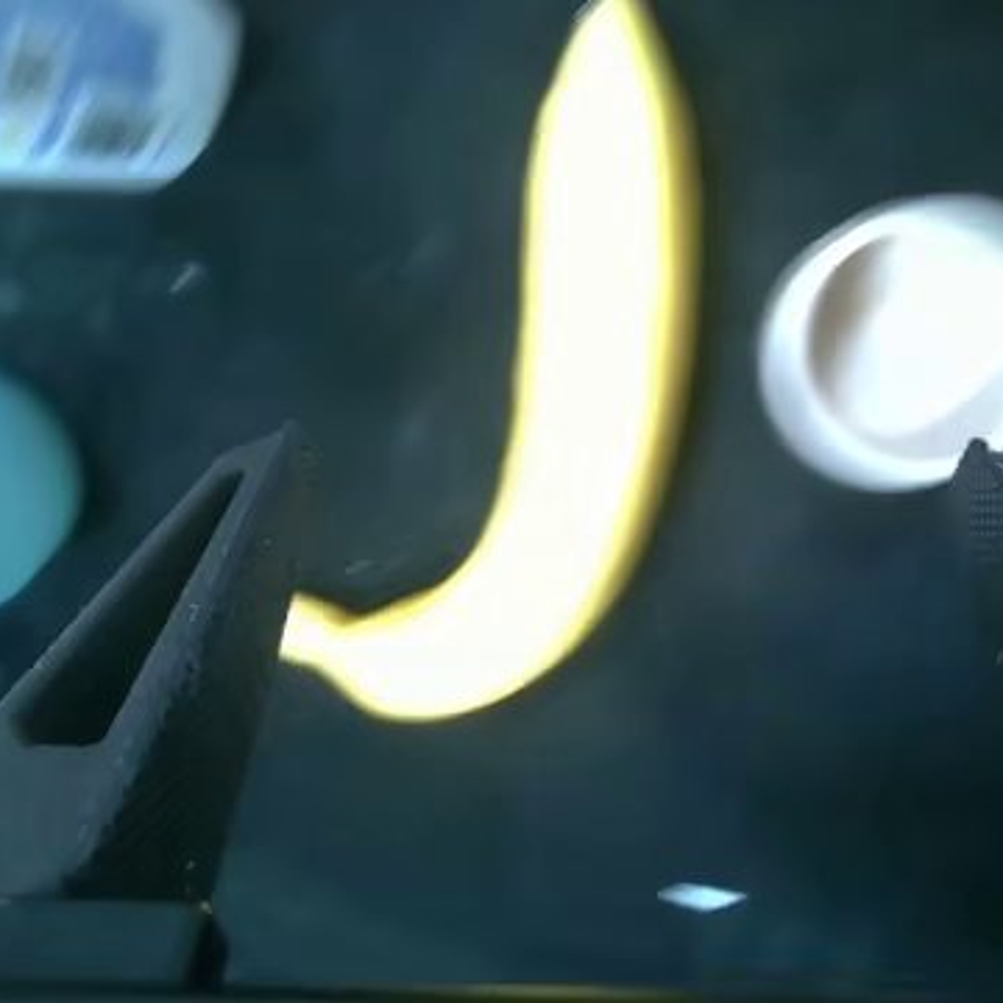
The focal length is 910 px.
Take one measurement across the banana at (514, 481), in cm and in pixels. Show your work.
Actual size: about 16.7 cm
Opposite edges: (399, 720), (691, 118)
Apparent size = sqrt((691 - 399)^2 + (720 - 118)^2) = 669 px
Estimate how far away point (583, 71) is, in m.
0.187
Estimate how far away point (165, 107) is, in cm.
20.0
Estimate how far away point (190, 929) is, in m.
0.066
